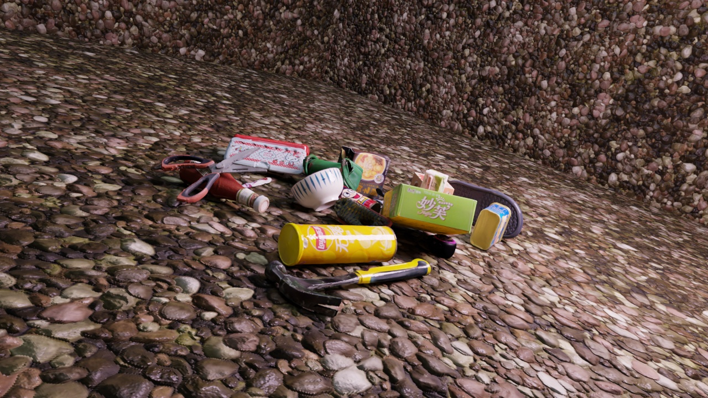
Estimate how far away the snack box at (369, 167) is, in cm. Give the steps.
Endpoints: (338, 159), (387, 172)
True size ≈ 13.2 cm
Size in the image = sqrt((387 - 338)^2 + (172 - 159)^2) = 51 px
Focal length ≈ 510 px
Distance = focal length * true size / size in the image = 510 * 13.2 / 51 = 132.0 cm
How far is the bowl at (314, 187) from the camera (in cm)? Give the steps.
Endpoints: (296, 201), (343, 179)
True size ≈ 11.4 cm
Size in the image = sqrt((343 - 296)^2 + (201 - 179)^2) = 52 px
Distance = focal length * true size / size in the image = 510 * 11.4 / 52 = 111.8 cm
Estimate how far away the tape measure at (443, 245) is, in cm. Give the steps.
Endpoints: (427, 244), (456, 244)
True size ≈ 6.2 cm
Size in the image = 456 - 427 = 29 px
Distance = focal length * true size / size in the image = 510 * 6.2 / 29 = 109.0 cm
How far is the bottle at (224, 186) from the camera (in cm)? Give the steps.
Endpoints: (179, 176), (269, 199)
True size ≈ 18.8 cm
Size in the image = sqrt((269 - 179)^2 + (199 - 176)^2) = 93 px
Distance = focal length * true size / size in the image = 510 * 18.8 / 93 = 103.1 cm
